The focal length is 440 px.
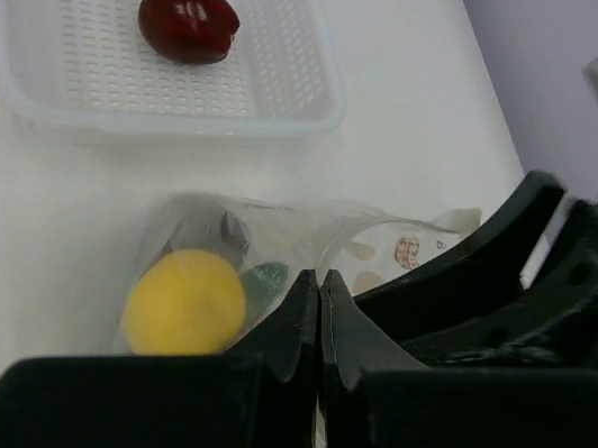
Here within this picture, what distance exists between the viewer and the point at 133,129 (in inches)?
11.75

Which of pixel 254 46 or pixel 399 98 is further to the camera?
pixel 399 98

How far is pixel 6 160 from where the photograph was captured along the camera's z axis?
35.3 cm

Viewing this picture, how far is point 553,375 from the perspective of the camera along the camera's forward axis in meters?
0.03

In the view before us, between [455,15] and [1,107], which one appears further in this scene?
[455,15]

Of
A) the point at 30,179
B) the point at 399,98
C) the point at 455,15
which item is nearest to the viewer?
the point at 30,179

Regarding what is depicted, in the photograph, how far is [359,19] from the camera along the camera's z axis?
598 mm

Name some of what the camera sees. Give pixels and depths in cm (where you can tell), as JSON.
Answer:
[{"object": "white mesh basket", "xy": [177, 111]}, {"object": "zip-top bag", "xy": [289, 225], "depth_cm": 44.6}]

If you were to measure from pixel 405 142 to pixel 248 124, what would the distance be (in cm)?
28.5

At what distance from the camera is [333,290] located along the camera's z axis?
0.12 meters

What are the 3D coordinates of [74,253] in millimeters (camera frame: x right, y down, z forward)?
(-178, 23, 353)

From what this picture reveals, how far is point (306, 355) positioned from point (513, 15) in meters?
0.80

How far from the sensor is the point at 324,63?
0.40m

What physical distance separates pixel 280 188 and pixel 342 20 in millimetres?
276

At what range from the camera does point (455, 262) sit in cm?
18.8

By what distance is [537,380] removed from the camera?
3.2 centimetres

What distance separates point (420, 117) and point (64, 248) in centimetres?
45.7

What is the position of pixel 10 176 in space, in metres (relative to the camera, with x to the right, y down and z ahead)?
(-0.226, -0.037, 0.350)
